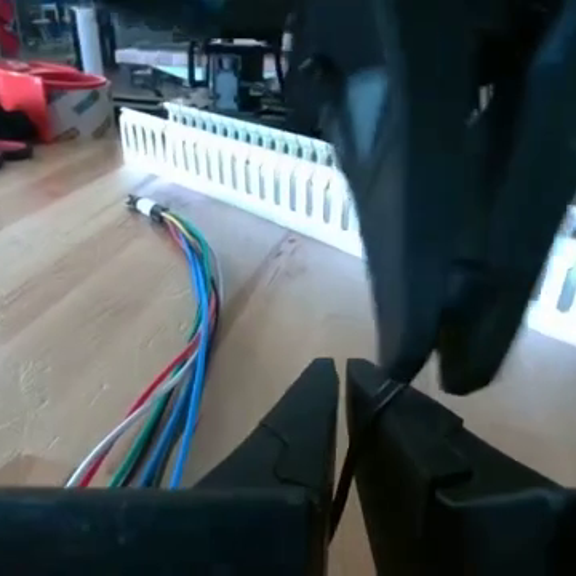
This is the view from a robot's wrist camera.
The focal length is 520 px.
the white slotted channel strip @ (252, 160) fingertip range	26cm
